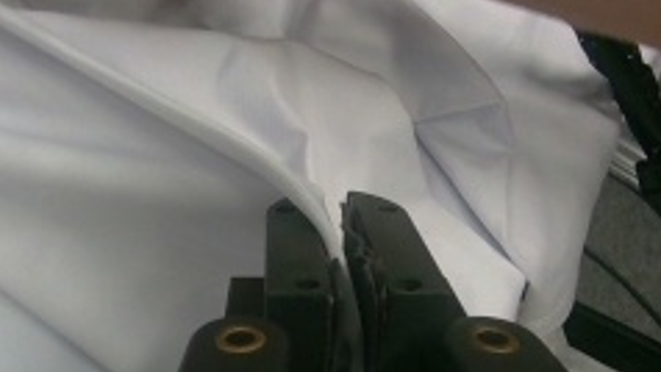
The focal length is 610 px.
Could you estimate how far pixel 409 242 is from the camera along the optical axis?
0.095m

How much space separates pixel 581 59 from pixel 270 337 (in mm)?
217

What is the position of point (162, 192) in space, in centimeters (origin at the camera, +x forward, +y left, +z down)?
(15.0, 4.3, 0.2)

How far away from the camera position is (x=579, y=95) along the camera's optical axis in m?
0.236

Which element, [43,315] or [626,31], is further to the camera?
[626,31]

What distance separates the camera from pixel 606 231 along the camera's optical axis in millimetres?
1058

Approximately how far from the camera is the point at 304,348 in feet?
0.257

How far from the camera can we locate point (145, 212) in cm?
14.8

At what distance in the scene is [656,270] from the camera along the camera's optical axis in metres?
1.029

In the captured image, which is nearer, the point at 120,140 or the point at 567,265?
the point at 120,140

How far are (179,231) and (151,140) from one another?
1.00 inches

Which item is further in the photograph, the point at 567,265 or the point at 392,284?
the point at 567,265

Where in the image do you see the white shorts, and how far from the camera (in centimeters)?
(104, 142), 15.2 centimeters

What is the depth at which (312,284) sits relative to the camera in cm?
8.3

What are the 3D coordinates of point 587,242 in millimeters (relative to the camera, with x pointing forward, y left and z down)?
(1031, -420, 96)

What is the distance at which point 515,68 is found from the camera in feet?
0.771

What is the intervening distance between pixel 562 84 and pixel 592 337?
183mm

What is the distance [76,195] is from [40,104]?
27mm
